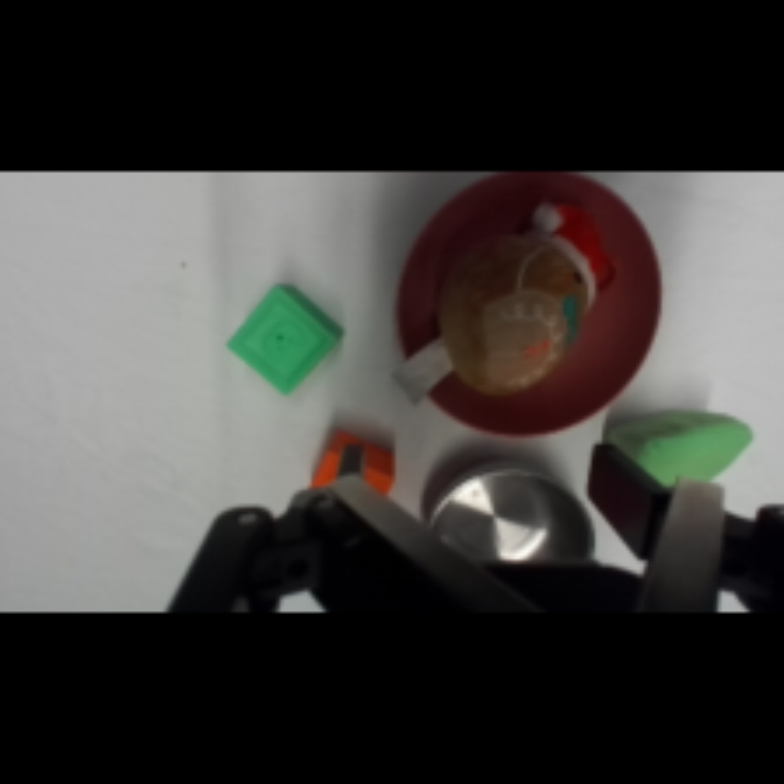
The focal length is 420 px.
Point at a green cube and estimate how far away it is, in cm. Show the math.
Pixel: (288, 337)
Opposite edges: (260, 370), (313, 305)
Span in the image = sqrt((313 - 260)**2 + (370 - 305)**2) = 84 px
Actual span ~ 6.0 cm
Distance from the camera = focal length * actual span / span in the image = 420 * 6.0 / 84 = 30.0 cm
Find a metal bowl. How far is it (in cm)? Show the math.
Pixel: (505, 512)
Opposite edges: (435, 514), (586, 514)
Span in the image = 586 - 435 = 151 px
Actual span ~ 12.3 cm
Distance from the camera = focal length * actual span / span in the image = 420 * 12.3 / 151 = 34.2 cm
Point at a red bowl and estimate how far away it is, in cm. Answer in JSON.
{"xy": [617, 337], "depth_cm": 31.9}
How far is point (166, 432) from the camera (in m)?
0.36
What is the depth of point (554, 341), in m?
0.27
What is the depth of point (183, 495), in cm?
37.3
